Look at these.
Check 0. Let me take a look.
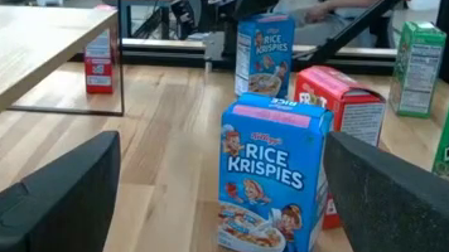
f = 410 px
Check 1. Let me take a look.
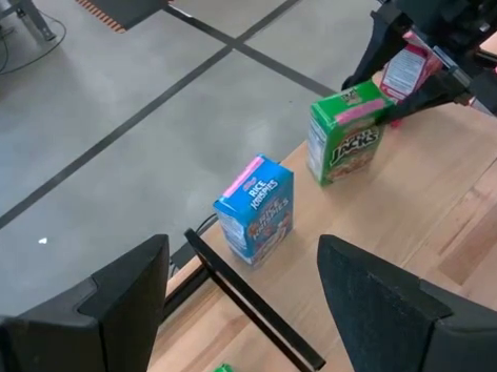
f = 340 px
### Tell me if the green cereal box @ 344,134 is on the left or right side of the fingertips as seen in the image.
right

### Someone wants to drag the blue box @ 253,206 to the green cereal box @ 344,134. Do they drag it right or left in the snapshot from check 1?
right

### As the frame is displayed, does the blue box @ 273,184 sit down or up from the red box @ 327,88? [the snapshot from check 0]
down

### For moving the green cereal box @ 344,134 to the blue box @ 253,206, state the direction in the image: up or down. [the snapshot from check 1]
down

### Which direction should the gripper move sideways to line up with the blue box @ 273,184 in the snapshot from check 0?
right

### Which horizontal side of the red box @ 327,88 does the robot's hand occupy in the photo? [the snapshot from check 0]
left

